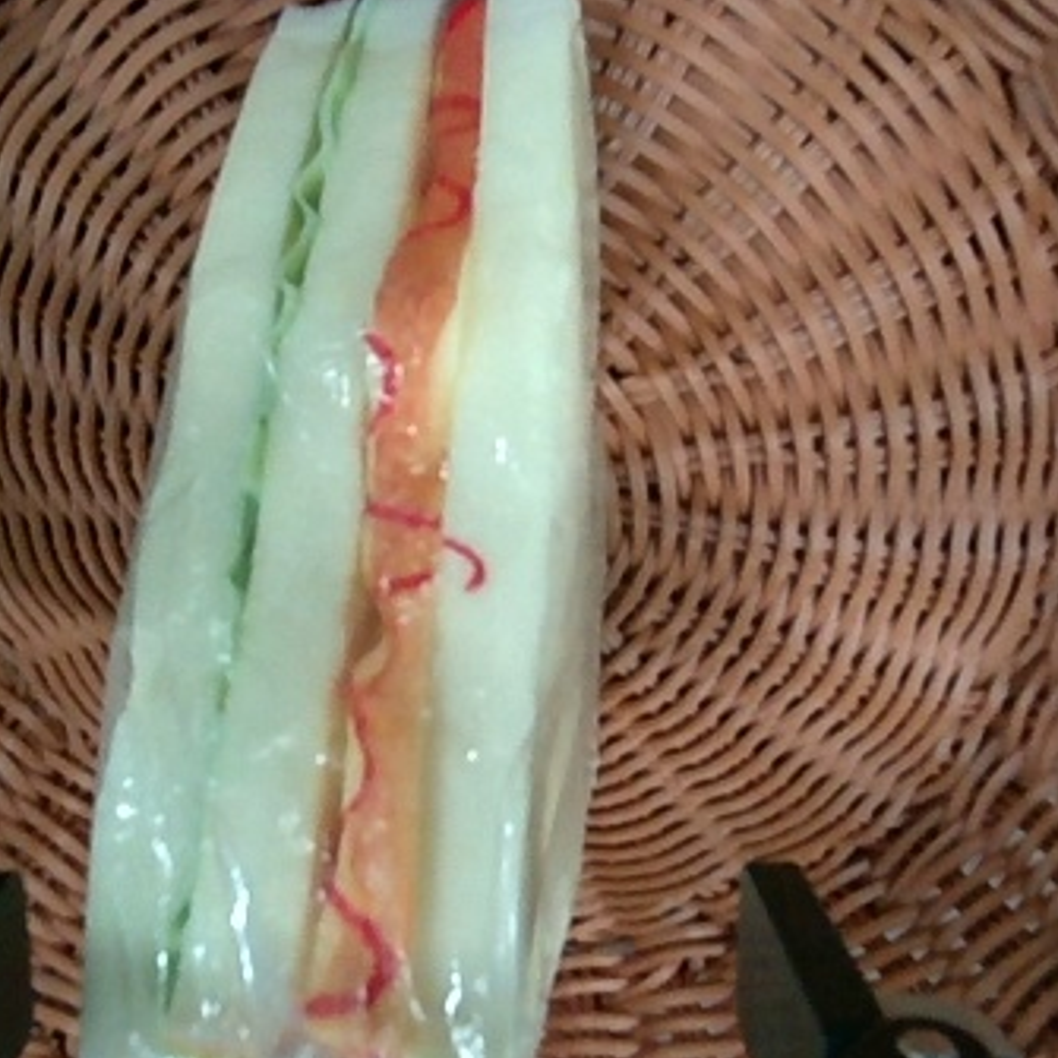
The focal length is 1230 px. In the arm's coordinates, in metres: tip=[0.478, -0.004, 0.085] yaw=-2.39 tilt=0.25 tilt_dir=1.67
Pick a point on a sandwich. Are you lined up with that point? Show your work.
Sandwich: at (364, 566)
Going straight down, the gripper lands at: (451, 882)
Gap right in the image ≈ -0.006 m
Gap up in the image ≈ 0.049 m
Image right, in the arm's axes = (cos(yaw), sin(yaw)) = (cos(-2.39), sin(-2.39)) = (-0.731, -0.683)
Image up, in the arm's axes = (-sin(yaw), cos(yaw)) = (0.683, -0.731)
Move = gap right × image right + gap up × image up = -0.006 × (-0.731, -0.683) + 0.049 × (0.683, -0.731) = (0.038, -0.032) m
New position = tip + move = (0.478, -0.004) + (0.038, -0.032) = (0.516, -0.036) m
Length of the move = √(0.038² + (-0.032)²) = 0.050 m
Lined up (within 0.02 m)? 0.050 ≥ 0.02, so no
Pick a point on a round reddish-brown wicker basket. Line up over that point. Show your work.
Round reddish-brown wicker basket: at (1005, 443)
Going straight down, the gripper lands at: (451, 882)
Gap right in the image ≈ 0.080 m
Gap up in the image ≈ 0.042 m
Image right, in the arm's axes = (cos(yaw), sin(yaw)) = (cos(-2.39), sin(-2.39)) = (-0.731, -0.683)
Image up, in the arm's axes = (-sin(yaw), cos(yaw)) = (0.683, -0.731)
Move = gap right × image right + gap up × image up = 0.080 × (-0.731, -0.683) + 0.042 × (0.683, -0.731) = (-0.030, -0.085) m
New position = tip + move = (0.478, -0.004) + (-0.030, -0.085) = (0.448, -0.089) m
Length of the move = √((-0.030)² + (-0.085)²) = 0.090 m
Lined up before the move (within 0.02 m)? 0.090 ≥ 0.02, so no
